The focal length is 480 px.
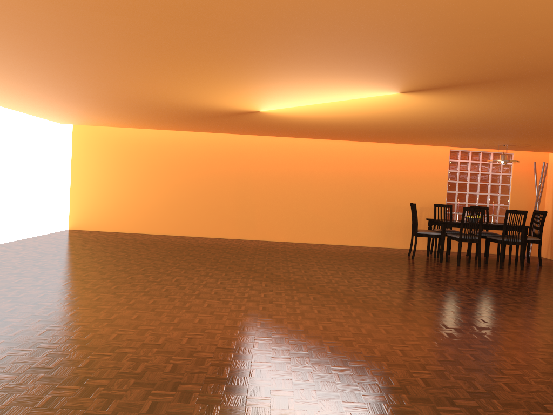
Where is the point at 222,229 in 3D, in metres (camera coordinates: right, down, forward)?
(-0.91, 0.37, 8.07)

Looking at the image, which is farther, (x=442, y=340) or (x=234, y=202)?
(x=234, y=202)

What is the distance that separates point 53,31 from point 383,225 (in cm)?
636

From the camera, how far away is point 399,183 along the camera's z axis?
8048 mm

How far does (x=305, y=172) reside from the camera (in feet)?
26.4

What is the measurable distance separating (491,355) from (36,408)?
244cm

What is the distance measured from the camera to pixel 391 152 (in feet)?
26.3

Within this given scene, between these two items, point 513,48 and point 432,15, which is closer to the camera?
point 432,15

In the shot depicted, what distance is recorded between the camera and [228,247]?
7019mm

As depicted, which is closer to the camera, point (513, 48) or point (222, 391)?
point (222, 391)

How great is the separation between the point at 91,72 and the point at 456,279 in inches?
168

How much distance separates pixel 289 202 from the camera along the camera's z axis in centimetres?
806

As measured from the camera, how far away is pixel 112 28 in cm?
253

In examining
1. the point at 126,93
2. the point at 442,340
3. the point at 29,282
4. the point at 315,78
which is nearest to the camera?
the point at 442,340

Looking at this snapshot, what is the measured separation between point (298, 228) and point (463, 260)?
2.62 metres

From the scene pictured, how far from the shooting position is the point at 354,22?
223cm

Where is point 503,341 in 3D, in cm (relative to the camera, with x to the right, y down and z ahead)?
(150, 88, 317)

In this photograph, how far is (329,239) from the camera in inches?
318

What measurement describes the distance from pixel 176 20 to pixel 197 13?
6.3 inches

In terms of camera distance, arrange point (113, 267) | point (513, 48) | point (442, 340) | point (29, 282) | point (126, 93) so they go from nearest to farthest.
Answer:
point (513, 48)
point (442, 340)
point (29, 282)
point (126, 93)
point (113, 267)

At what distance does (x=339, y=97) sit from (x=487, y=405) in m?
2.66

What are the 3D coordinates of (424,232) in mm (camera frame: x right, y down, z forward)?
(2116, 360, 6860)

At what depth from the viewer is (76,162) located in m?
8.02
